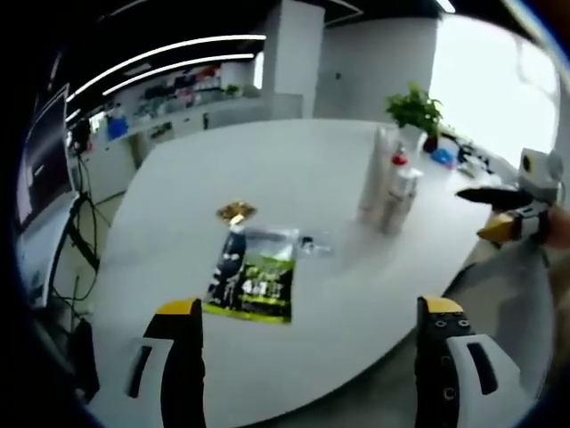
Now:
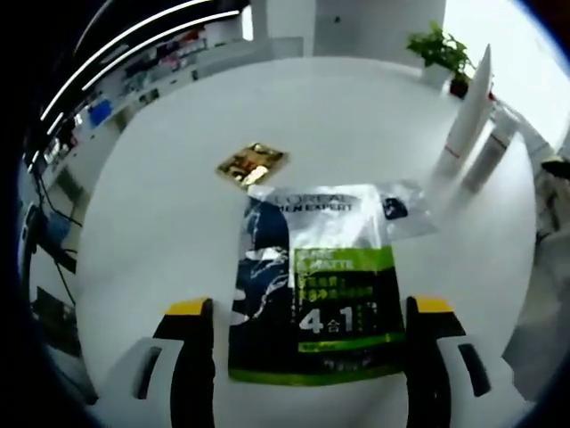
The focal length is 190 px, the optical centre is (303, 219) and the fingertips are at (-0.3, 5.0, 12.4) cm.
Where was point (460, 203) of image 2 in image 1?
[365, 241]
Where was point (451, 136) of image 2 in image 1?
[362, 196]
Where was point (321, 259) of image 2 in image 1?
[258, 261]
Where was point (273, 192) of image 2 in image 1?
[243, 229]
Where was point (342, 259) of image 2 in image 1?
[269, 263]
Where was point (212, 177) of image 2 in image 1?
[211, 217]
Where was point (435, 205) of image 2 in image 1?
[338, 241]
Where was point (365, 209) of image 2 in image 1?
[287, 241]
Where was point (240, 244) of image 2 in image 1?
[221, 251]
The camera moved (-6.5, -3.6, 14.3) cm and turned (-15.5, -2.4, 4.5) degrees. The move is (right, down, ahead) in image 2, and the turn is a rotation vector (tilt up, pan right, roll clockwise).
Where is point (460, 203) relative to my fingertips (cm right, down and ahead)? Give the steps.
Same point in image 1: (365, 241)
Lens distortion: too large to triangulate
Estimated depth: about 16.5 cm
Right of the camera: about 18.4 cm
Down from the camera: about -1.8 cm
Offset = (right, down, depth) - fingertips = (18.4, -1.8, 16.5) - (-0.3, 5.0, 12.4) = (18.7, -6.8, 4.1) cm
If I closed now, would that point be between the fingertips? no
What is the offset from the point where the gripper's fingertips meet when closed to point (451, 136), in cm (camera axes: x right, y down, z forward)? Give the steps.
Same point in image 1: (362, 196)
Lens distortion: too large to triangulate
Estimated depth: about 15.5 cm
Right of the camera: about 17.4 cm
Down from the camera: about -9.7 cm
Offset = (right, down, depth) - fingertips = (17.4, -9.7, 15.5) - (-0.3, 5.0, 12.4) = (17.7, -14.7, 3.1) cm
If I closed now, would that point be between the fingertips? no
